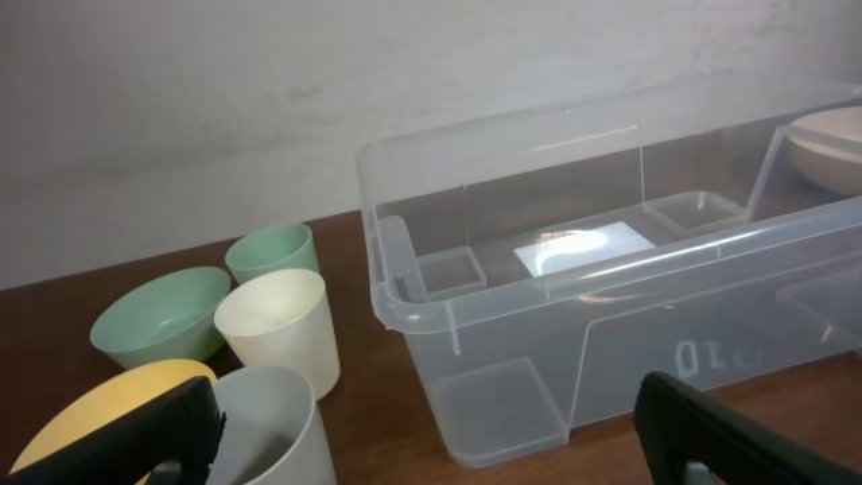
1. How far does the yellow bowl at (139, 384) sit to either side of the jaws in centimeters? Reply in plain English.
Roughly 21.3 cm to the left.
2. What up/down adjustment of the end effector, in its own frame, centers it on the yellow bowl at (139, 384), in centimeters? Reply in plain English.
Shift 15.9 cm down.
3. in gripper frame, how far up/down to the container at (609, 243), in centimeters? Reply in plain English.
The up/down offset of the container at (609, 243) from the tool axis, in the gripper's frame, is 12.2 cm down.
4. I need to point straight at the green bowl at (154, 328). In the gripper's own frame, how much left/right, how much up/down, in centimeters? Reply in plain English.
Move 27.8 cm to the left and 19.4 cm down.
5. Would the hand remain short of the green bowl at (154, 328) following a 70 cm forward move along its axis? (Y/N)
N
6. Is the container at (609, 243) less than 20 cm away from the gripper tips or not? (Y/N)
N
